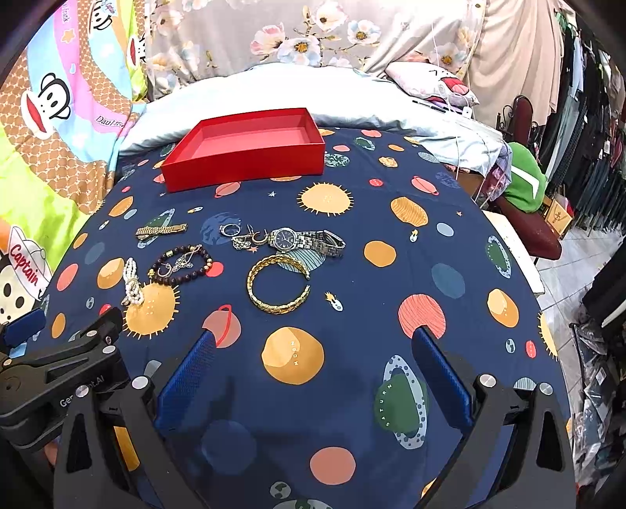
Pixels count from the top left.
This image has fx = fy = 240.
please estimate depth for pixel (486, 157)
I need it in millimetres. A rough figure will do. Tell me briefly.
Pixel (486, 157) sits about 555mm away.
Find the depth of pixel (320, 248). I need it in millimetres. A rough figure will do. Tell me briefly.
The camera is 238mm from pixel (320, 248).
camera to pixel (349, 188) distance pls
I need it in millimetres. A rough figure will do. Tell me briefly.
About 318mm from the camera.
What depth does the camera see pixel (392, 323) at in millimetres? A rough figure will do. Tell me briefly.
Roughly 192mm.
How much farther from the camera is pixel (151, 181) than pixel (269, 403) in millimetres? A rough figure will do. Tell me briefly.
201mm.
